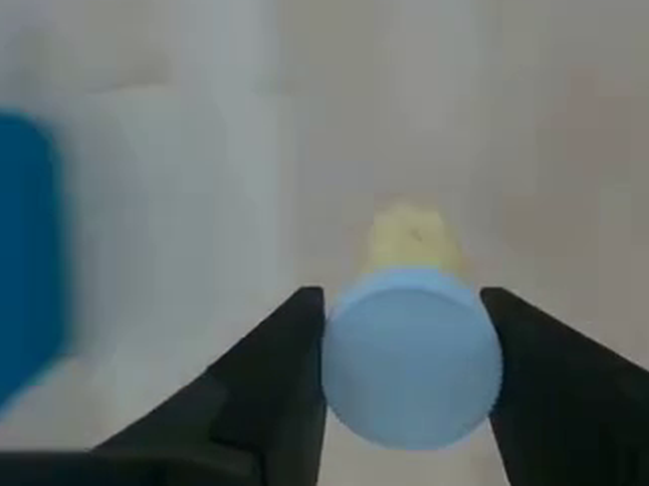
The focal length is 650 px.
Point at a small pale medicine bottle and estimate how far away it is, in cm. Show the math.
Position in the image: (410, 350)
Edges: (326, 326), (493, 326)
Apparent span = 493 - 326 = 167 px
Real span ~ 2.2 cm
Depth = focal length * real span / apparent span = 650 * 2.2 / 167 = 8.6 cm
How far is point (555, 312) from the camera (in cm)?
22.8
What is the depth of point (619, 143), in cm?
21.5
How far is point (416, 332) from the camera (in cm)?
8.7
